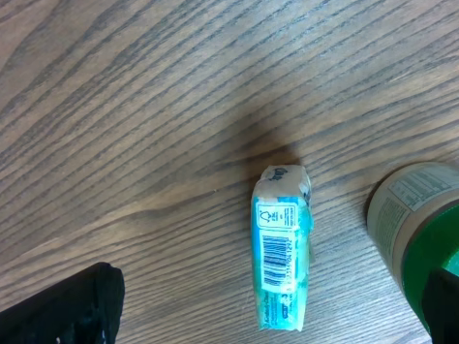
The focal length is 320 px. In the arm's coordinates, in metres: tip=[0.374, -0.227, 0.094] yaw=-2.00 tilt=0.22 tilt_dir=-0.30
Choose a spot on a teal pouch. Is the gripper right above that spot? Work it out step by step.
Teal pouch: pixel (283, 224)
Going straight down, the gripper lands at: (271, 222)
Gap right in the picture: about 0.004 m
Gap up in the picture: about 0.000 m
Picture right, in the arm's axes = (cos(yaw), sin(yaw)) = (cos(-2.00), sin(-2.00)) = (-0.416, -0.909)
Picture up, in the arm's axes = (-sin(yaw), cos(yaw)) = (0.909, -0.416)
Move = gap right * picture right + gap up * picture up = 0.004 * (-0.416, -0.909) + 0.000 * (0.909, -0.416) = (-0.002, -0.004) m
New position = tip + move = (0.374, -0.227) + (-0.002, -0.004) = (0.372, -0.231) m
Length of the move = sqrt((-0.002)^2 + (-0.004)^2) = 0.004 m
Lined up (within 0.02 m)? 0.004 < 0.02, so yes
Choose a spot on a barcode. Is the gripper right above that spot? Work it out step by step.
Barcode: pixel (276, 241)
Going straight down, the gripper lands at: (271, 222)
Gap right in the picture: about 0.002 m
Gap up in the picture: about -0.009 m
Picture right, in the arm's axes = (cos(yaw), sin(yaw)) = (cos(-2.00), sin(-2.00)) = (-0.416, -0.909)
Picture up, in the arm's axes = (-sin(yaw), cos(yaw)) = (0.909, -0.416)
Move = gap right * picture right + gap up * picture up = 0.002 * (-0.416, -0.909) + (-0.009) * (0.909, -0.416) = (-0.009, 0.002) m
New position = tip + move = (0.374, -0.227) + (-0.009, 0.002) = (0.365, -0.225) m
Length of the move = sqrt((-0.009)^2 + 0.002^2) = 0.009 m
Lined up (within 0.02 m)? 0.009 < 0.02, so yes
